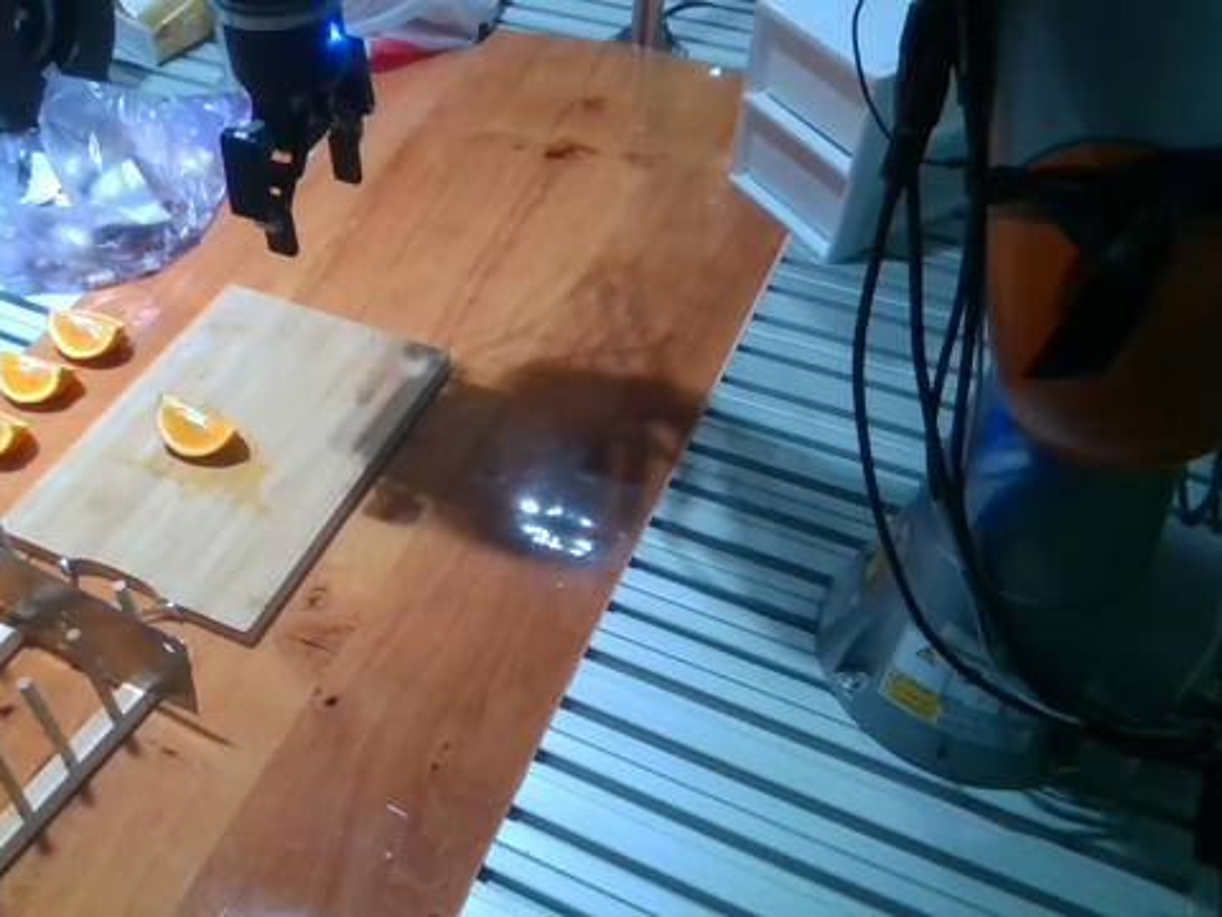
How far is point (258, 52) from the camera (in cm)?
71.0
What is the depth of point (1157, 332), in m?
0.474
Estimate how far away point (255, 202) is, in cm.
75.0
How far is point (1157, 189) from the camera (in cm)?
45.9
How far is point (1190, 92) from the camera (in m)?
0.446
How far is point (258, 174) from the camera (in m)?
0.736
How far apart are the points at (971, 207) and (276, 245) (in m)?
0.449
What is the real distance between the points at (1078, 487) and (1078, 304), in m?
0.091
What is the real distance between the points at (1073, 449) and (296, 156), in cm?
49.0
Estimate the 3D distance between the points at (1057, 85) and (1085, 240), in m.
0.063
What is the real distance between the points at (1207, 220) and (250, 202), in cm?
53.1
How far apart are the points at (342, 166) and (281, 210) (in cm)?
10.3
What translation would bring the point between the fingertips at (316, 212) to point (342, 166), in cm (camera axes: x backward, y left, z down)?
-1.7, -1.6, -3.7
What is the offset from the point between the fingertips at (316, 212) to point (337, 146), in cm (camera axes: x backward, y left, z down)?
-0.6, -1.4, -4.9
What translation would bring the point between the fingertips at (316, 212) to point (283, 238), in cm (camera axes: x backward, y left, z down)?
4.3, 1.7, 2.6
